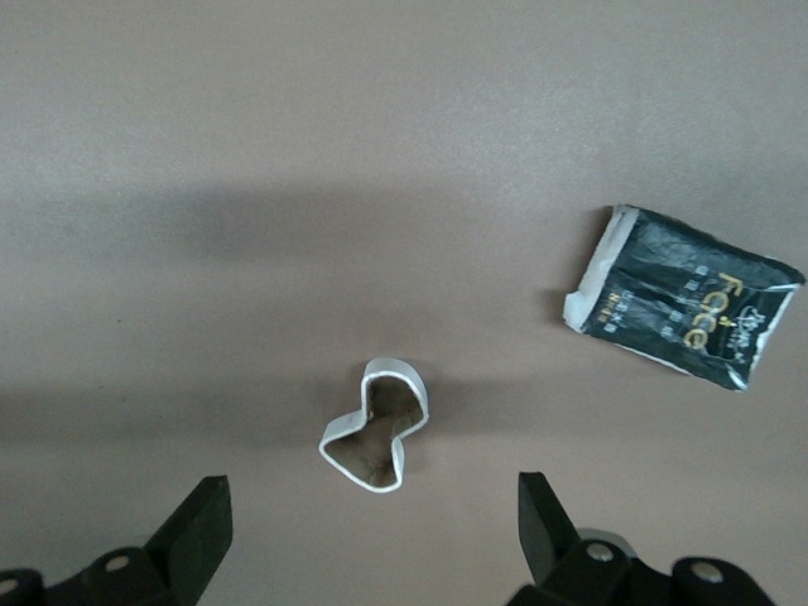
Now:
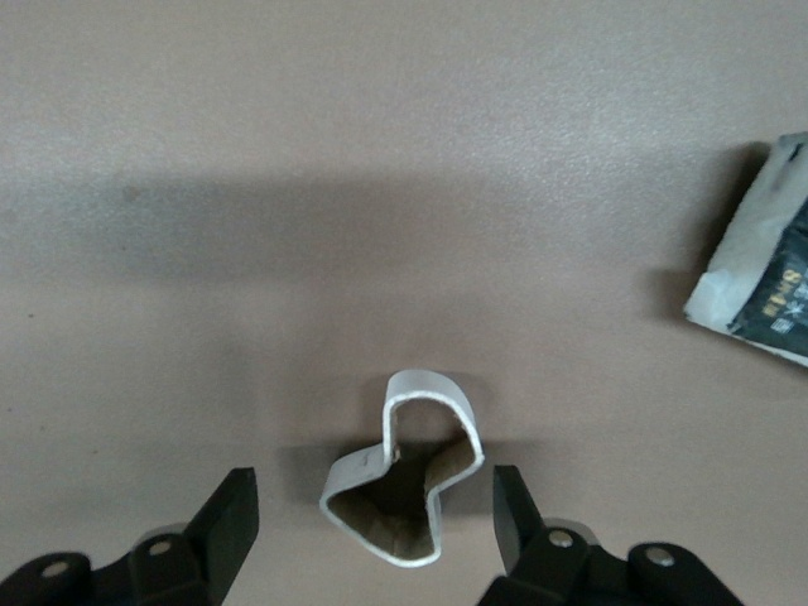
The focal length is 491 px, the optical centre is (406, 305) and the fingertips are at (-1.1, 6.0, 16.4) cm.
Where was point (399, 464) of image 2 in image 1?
[372, 420]
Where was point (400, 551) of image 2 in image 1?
[374, 482]
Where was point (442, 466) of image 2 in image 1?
[402, 423]
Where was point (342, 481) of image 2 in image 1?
[334, 433]
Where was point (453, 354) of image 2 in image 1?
[410, 346]
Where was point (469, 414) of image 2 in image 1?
[418, 385]
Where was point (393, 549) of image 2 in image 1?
[369, 480]
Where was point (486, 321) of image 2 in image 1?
[432, 324]
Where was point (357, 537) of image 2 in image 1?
[344, 471]
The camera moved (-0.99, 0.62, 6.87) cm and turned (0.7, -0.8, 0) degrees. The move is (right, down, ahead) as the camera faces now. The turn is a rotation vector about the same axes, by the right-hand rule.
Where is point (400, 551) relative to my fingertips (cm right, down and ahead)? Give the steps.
In image 1: (374, 482)
Lens distortion: small
With the camera's turn undone = (374, 482) rotated by (-0.7, 0.8, 0) degrees = (381, 489)
Disparity in y = 489 - 551 = -62 px
Pixels from centre = 489 - 305 = 184 px
Depth = (focal length * move down - pixels from centre * move ahead) / disparity = (491 * 0.62 - 184 * 6.87) / (-62) = (304.42 - 1264.08) / (-62) = -959.66 / (-62) = 15.5 cm
Right of the camera = (x - centre x) * depth / focal length = (400 - 406) * 15.5 / 491 = -0.2 cm
Down from the camera = (y - centre y) * depth / focal length = (551 - 305) * 15.5 / 491 = 7.8 cm
Offset = (right, down, depth) - fingertips = (-0.2, 7.8, 15.5) - (-1.1, 6.0, 16.4) = (0.9, 1.8, -0.9) cm
Is that point where the fingertips would close? maybe
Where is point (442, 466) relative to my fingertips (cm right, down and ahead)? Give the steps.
In image 1: (402, 423)
Lens distortion: small
With the camera's turn undone = (402, 423) rotated by (-0.7, 0.8, 0) degrees = (409, 429)
Disparity in y = 429 - 466 = -37 px
Pixels from centre = 429 - 305 = 124 px
Depth = (focal length * move down - pixels from centre * move ahead) / disparity = (491 * 0.62 - 124 * 6.87) / (-37) = (304.42 - 851.88) / (-37) = -547.46 / (-37) = 14.8 cm
Right of the camera = (x - centre x) * depth / focal length = (442 - 406) * 14.8 / 491 = 1.1 cm
Down from the camera = (y - centre y) * depth / focal length = (466 - 305) * 14.8 / 491 = 4.9 cm
Offset = (right, down, depth) - fingertips = (1.1, 4.9, 14.8) - (-1.1, 6.0, 16.4) = (2.2, -1.1, -1.6) cm
Is that point where the fingertips would close? maybe
